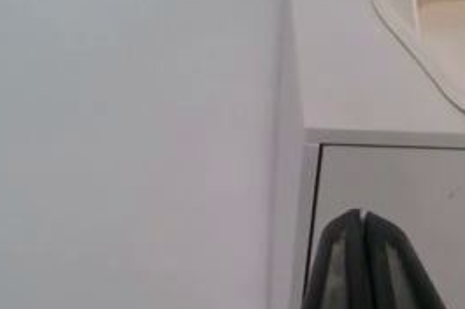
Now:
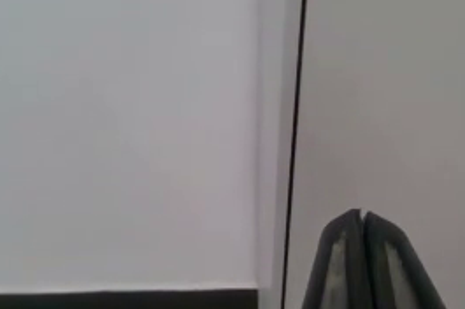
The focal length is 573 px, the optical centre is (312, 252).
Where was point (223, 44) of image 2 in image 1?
[240, 198]
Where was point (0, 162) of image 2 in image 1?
[39, 282]
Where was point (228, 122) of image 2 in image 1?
[243, 255]
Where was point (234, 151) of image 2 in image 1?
[247, 276]
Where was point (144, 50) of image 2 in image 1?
[170, 201]
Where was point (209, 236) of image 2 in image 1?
out of view
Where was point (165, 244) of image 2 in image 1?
out of view
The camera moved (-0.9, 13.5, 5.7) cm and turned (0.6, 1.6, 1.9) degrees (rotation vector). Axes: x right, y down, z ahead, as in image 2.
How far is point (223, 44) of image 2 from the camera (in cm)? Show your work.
Match in image 1: (240, 198)
Lens distortion: small
Corrected for the turn = (240, 198) rotated by (-0.6, -1.6, -1.9) degrees = (222, 207)
Parallax in y = 207 − 44 = 163 px
Pixels from centre = 207 − 252 = -45 px
Depth = (focal length × move down − pixels from centre × move ahead) ÷ parallax = (573 × 13.5 − (-45) × 5.7) ÷ 163 = (7735.5 − (-256.5)) ÷ 163 = 7992 ÷ 163 = 49.0 cm
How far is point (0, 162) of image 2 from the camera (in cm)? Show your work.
Match in image 1: (39, 282)
Lens distortion: small
Corrected for the turn = (39, 282) rotated by (-0.6, -1.6, -1.9) degrees = (20, 298)
Parallax in y = 298 − 162 = 136 px
Pixels from centre = 298 − 252 = 46 px
Depth = (focal length × move down − pixels from centre × move ahead) ÷ parallax = (573 × 13.5 − 46 × 5.7) ÷ 136 = (7735.5 − 262.2) ÷ 136 = 7473.3 ÷ 136 = 55.0 cm
